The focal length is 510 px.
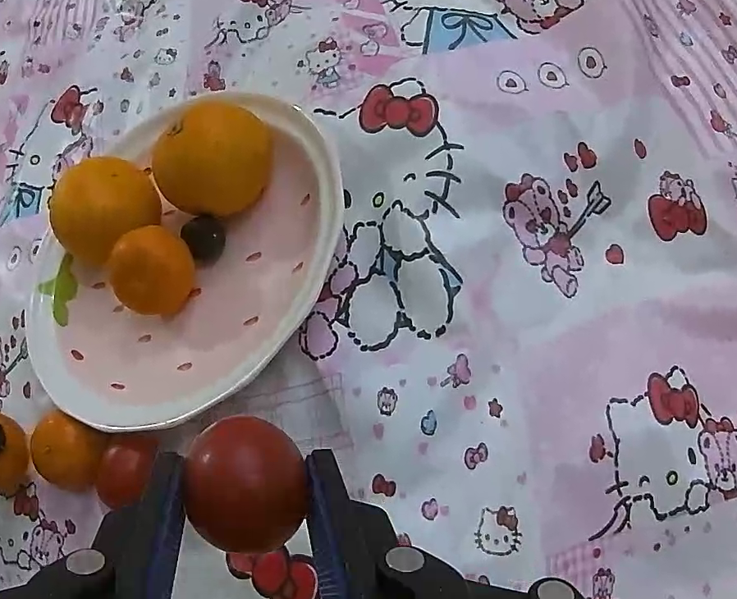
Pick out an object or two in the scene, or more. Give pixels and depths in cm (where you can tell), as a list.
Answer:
- pink plate (265, 318)
- dark grape (202, 237): 24.3 cm
- larger red tomato (246, 483): 9.6 cm

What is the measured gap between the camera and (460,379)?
18.6cm

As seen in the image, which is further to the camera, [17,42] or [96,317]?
[17,42]

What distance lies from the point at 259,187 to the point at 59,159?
18.9 cm

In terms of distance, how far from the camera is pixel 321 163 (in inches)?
9.11

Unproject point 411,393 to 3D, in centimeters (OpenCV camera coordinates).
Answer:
(1.6, 3.4, 18.5)

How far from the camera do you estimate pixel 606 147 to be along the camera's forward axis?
0.205m

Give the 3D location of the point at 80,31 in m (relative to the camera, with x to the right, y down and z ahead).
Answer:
(-0.258, -0.270, 0.383)

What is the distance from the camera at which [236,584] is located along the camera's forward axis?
180mm

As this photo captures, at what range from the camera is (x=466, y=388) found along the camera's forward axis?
18.6 cm

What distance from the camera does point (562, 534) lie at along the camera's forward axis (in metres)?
0.151

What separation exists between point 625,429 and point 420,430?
77 mm

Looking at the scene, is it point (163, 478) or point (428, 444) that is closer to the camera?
point (163, 478)

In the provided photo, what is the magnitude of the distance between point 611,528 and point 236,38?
33.7 centimetres

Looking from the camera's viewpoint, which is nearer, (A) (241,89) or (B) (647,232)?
(B) (647,232)

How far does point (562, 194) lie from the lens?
207 millimetres

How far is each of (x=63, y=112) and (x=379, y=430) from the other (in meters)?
0.346

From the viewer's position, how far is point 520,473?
16.6cm
